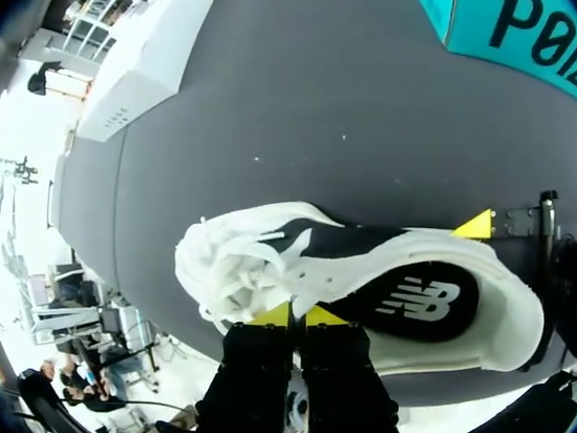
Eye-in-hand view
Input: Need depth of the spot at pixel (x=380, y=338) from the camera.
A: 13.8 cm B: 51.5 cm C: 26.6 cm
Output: A
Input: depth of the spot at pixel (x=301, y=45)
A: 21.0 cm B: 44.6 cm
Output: A
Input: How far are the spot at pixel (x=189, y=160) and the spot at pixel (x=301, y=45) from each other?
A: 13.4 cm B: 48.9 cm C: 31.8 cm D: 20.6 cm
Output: D
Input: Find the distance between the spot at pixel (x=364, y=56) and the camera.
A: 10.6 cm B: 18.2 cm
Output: B
